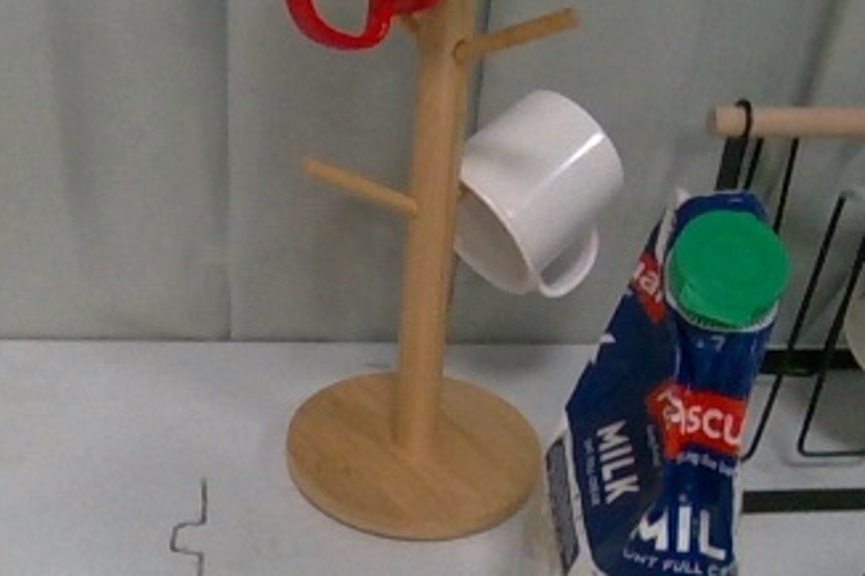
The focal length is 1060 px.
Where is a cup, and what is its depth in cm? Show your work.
Position in the image: (545, 168)
Endpoints: (499, 289), (567, 99)
Size in the image = √((567 − 499)² + (289 − 99)²) = 202 px
True size ≈ 9.2 cm
Distance = focal length × true size / size in the image = 1060 × 9.2 / 202 = 48.3 cm
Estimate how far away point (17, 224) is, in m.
0.563
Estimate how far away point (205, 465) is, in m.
0.532
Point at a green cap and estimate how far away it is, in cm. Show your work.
Position in the image: (725, 266)
Endpoints: (671, 249), (784, 286)
Size in the image = √((784 − 671)² + (286 − 249)²) = 119 px
True size ≈ 3.0 cm
Distance = focal length × true size / size in the image = 1060 × 3.0 / 119 = 26.7 cm
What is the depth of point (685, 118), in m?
0.541
